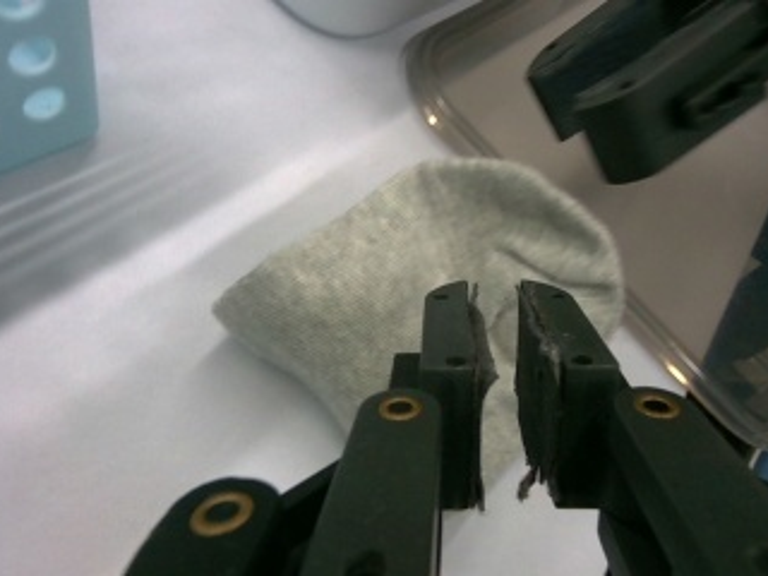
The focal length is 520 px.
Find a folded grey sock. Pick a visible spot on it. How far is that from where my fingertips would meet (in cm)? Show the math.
Where the fingertips would meet: at (497, 322), depth ~ 11.4 cm
Folded grey sock: at (426, 267), depth ~ 14.3 cm
Ahead = object depth - fingertip depth = 14.3 - 11.4 = 2.9 cm
Right of the fingertips ~ -1.7 cm
Down from the fingertips ~ -1.3 cm
Distance = sqrt(ahead**2 + right**2 + down**2) = sqrt(2.9**2 + (-1.7)**2 + (-1.3)**2) = 3.6 cm
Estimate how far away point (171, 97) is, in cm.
16.0
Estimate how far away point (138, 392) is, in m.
0.126
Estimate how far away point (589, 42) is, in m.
0.133
